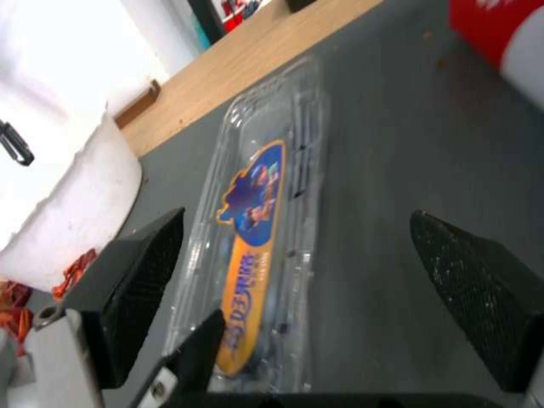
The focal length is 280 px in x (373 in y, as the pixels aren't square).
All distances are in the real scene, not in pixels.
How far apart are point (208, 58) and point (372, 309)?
50.7cm

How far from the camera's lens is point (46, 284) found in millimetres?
338

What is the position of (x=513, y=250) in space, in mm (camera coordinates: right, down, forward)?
(121, 17, 137)

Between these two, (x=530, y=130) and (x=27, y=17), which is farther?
(x=27, y=17)

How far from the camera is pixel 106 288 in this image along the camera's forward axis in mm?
74

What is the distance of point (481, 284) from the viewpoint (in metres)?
0.081

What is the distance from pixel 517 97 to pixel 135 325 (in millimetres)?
232

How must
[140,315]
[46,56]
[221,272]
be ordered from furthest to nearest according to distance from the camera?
[46,56]
[221,272]
[140,315]

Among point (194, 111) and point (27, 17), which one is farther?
point (27, 17)

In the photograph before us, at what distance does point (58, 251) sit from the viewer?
1.056 ft

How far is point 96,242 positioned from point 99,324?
33.3 centimetres

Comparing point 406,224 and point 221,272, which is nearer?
point 406,224

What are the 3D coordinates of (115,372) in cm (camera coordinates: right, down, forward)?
(-4.2, 3.3, 7.2)

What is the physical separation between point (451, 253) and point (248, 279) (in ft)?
0.389

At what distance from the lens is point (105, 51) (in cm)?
55.7

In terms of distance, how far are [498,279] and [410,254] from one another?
8.9cm

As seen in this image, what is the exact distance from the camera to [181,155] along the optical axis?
1.272 ft

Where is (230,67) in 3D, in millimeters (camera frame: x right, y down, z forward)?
(-71, -175, 460)

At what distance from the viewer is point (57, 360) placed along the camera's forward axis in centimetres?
6.0

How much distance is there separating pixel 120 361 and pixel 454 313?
10.7cm

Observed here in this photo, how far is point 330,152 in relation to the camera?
0.781ft

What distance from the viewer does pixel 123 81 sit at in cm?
59.9

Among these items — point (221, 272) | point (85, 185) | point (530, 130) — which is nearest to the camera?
point (530, 130)
